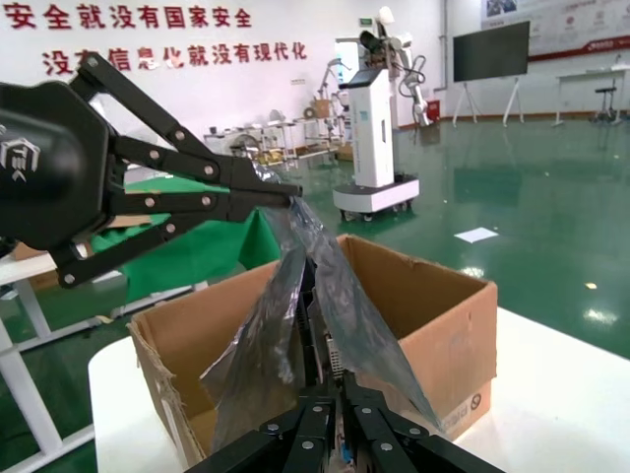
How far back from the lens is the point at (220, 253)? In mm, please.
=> 1389
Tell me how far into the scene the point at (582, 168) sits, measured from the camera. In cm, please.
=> 376.3
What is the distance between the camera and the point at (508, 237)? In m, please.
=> 2.570
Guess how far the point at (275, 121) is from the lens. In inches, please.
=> 226.7
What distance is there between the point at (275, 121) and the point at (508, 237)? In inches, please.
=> 161.5
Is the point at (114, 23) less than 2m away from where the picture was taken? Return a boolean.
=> False
